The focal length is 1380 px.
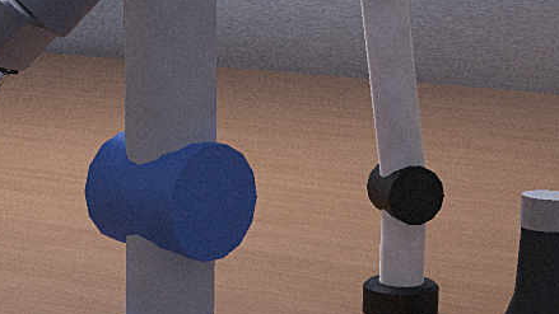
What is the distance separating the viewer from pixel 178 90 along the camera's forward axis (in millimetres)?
1062

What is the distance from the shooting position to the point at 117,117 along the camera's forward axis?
114.46 inches

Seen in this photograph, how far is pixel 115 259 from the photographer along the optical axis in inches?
62.35

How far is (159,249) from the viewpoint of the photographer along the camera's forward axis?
1081mm

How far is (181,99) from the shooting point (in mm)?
1064

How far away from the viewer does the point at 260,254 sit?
162.6 cm

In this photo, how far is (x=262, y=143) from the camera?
8.464 feet

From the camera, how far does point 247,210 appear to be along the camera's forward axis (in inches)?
43.44

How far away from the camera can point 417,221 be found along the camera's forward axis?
1317mm
